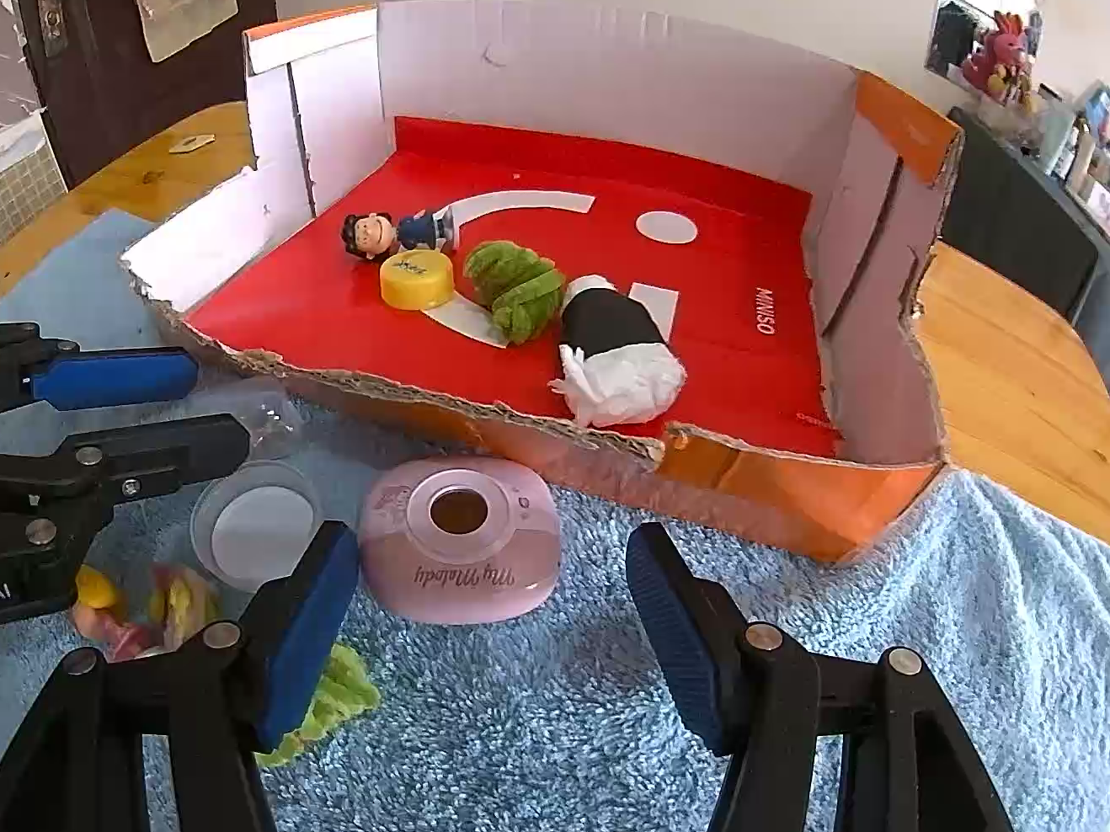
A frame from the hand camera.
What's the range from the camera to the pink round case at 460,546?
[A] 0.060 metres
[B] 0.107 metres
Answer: B
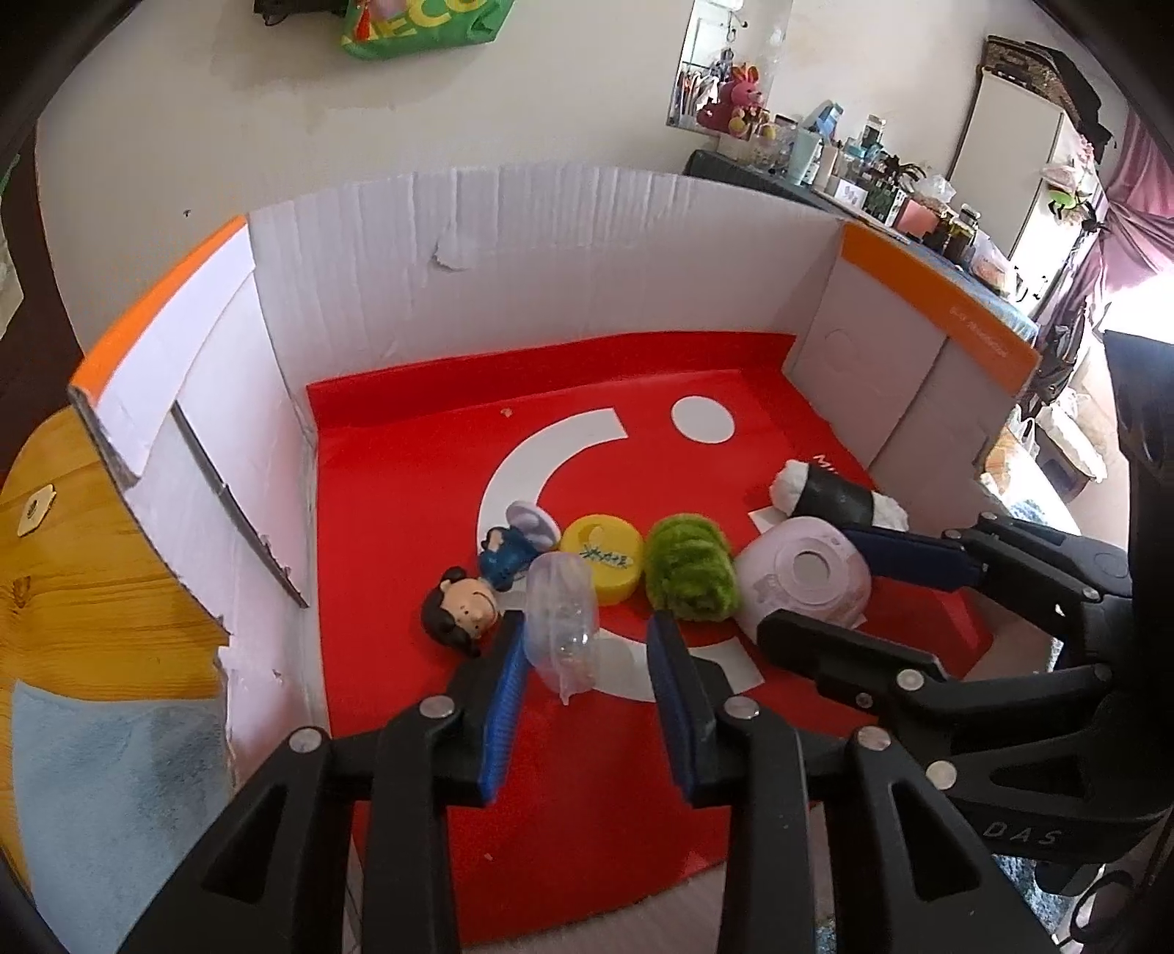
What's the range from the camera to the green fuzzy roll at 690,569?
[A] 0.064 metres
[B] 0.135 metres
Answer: B
